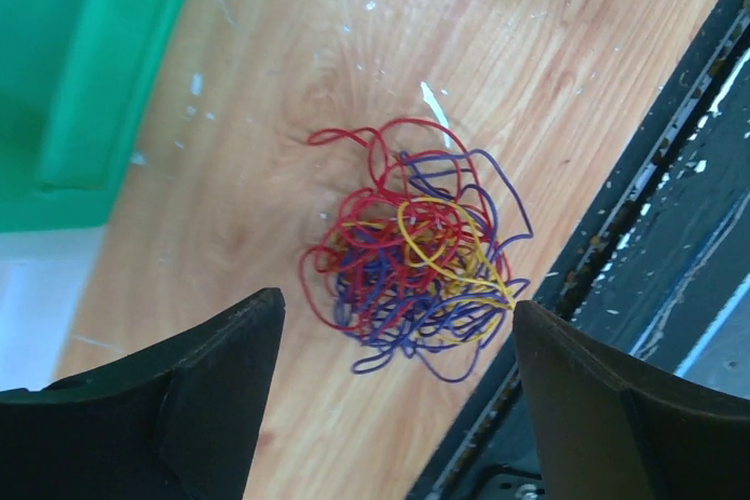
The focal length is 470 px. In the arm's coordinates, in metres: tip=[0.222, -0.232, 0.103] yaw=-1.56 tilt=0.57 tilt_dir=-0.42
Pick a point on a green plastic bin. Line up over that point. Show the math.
Green plastic bin: at (49, 46)
Spot straight below the gripper: (359, 233)
Offset right in the picture ≈ -0.112 m
Offset up in the picture ≈ 0.076 m
Picture right, in the arm's axes = (cos(yaw), sin(yaw)) = (cos(-1.56), sin(-1.56)) = (0.011, -1.000)
Picture up, in the arm's axes = (-sin(yaw), cos(yaw)) = (1.000, 0.011)
Move = offset right × picture right + offset up × picture up = -0.112 × (0.011, -1.000) + 0.076 × (1.000, 0.011) = (0.075, 0.113) m
Target = tip + move = (0.222, -0.232) + (0.075, 0.113) = (0.297, -0.119) m
Length of the move = √(0.075² + 0.113²) = 0.136 m
Lined up before the move (within 0.02 m)? 0.136 ≥ 0.02, so no
